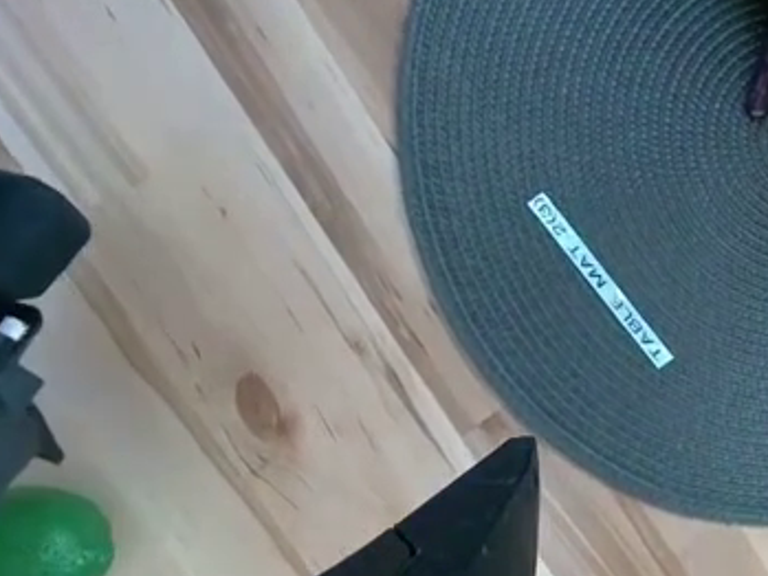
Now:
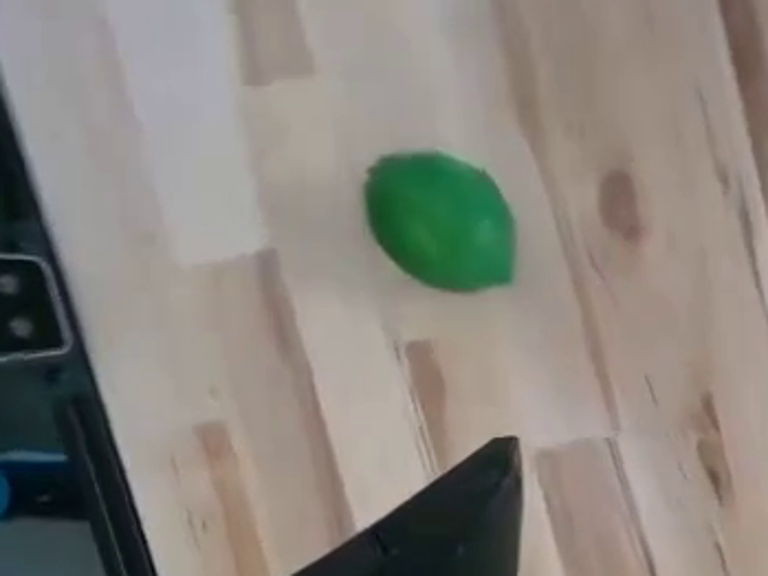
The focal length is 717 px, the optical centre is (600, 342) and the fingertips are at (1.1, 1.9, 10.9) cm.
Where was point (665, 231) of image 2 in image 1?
[315, 414]
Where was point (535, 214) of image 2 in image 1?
[175, 444]
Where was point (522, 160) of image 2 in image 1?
[143, 399]
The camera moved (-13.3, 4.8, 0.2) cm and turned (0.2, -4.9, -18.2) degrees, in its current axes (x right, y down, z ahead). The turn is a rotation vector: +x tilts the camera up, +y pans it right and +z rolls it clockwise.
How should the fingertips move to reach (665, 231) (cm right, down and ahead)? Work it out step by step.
Match in image 1: (315, 414)
Lens distortion: small
With the camera's turn undone = (315, 414) rotated by (-0.2, 4.9, 18.2) degrees = (375, 334)
Shift in x = 375 - 665 = -290 px
Pixels from centre = 375 - 600 = -225 px
Depth = (focal length * move right - pixels from centre * move ahead) / shift = (717 * (-13.3) - (-225) * 0.2) / (-290) = (-9536.1 - (-45)) / (-290) = -9491.1 / (-290) = 32.7 cm
Right of the camera = (x - centre x) * depth / focal length = (665 - 600) * 32.7 / 717 = 3.0 cm
Down from the camera = (y - centre y) * depth / focal length = (231 - 342) * 32.7 / 717 = -5.1 cm
From the fingertips = (right, down, depth) - fingertips = (3.0, -5.1, 32.7) - (1.1, 1.9, 10.9) = (1.9, -7.0, 21.8) cm
Between the fingers? no
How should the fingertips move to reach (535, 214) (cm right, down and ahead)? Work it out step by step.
Match in image 1: (175, 444)
Lens distortion: small
With the camera's turn undone = (175, 444) rotated by (-0.2, 4.9, 18.2) degrees = (243, 320)
Shift in x = 243 - 535 = -292 px
Pixels from centre = 243 - 600 = -357 px
Depth = (focal length * move right - pixels from centre * move ahead) / shift = (717 * (-13.3) - (-357) * 0.2) / (-292) = (-9536.1 - (-71.4)) / (-292) = -9464.7 / (-292) = 32.4 cm
Right of the camera = (x - centre x) * depth / focal length = (535 - 600) * 32.4 / 717 = -2.9 cm
Down from the camera = (y - centre y) * depth / focal length = (214 - 342) * 32.4 / 717 = -5.8 cm
From the fingertips = (right, down, depth) - fingertips = (-2.9, -5.8, 32.4) - (1.1, 1.9, 10.9) = (-4.0, -7.7, 21.5) cm
Between the fingers? no
